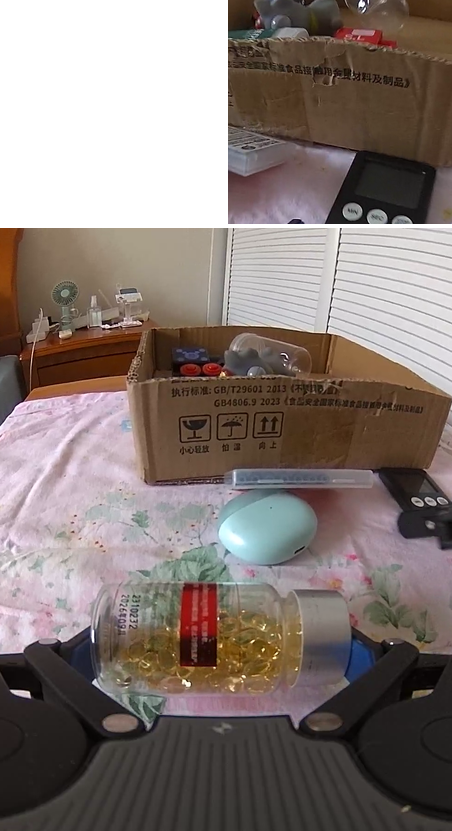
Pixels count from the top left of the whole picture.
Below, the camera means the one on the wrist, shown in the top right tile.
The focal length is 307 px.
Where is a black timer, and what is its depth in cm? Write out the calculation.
Pixel: (382, 207)
Edge pixels: (336, 196), (426, 221)
Size in the image = √((426 − 336)² + (221 − 196)²) = 93 px
Real size ≈ 5.2 cm
Depth = focal length × real size ÷ size in the image = 307 × 5.2 ÷ 93 = 17.2 cm
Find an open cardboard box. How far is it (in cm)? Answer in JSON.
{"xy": [314, 80], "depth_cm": 16.7}
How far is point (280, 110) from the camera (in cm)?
18.9
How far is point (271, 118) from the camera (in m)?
0.20
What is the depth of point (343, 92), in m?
0.17
